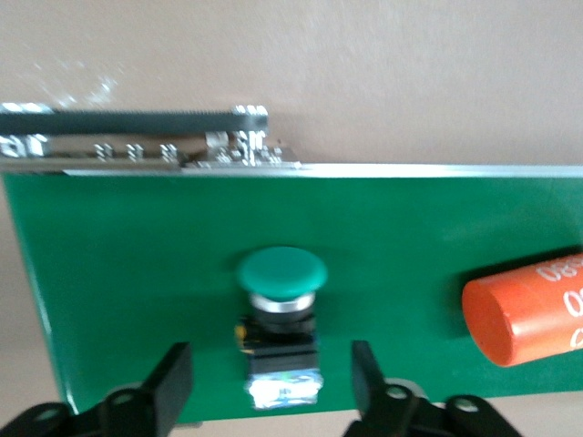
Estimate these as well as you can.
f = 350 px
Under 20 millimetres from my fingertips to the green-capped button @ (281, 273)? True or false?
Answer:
false
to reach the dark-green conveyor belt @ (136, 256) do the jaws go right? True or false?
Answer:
false
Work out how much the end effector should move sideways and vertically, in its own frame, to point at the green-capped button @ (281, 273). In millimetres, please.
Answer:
right by 4 millimetres, then up by 37 millimetres
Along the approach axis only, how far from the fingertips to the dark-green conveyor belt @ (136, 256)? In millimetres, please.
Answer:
10 millimetres
